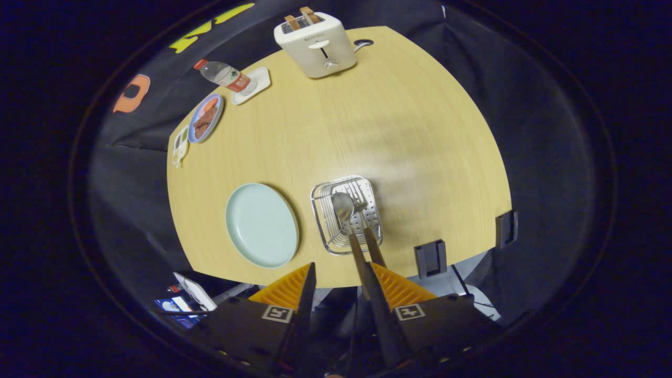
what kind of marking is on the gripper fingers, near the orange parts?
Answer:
Each one has a square black and white fiducial-style marker.
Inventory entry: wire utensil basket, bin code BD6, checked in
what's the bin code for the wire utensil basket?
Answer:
Bin code BD6
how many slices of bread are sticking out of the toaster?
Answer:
Two slices
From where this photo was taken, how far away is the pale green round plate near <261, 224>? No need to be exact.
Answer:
~33cm
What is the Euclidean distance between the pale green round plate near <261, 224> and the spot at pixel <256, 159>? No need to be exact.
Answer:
~16cm
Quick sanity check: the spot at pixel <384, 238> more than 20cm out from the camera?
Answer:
yes
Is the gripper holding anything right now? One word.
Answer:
No
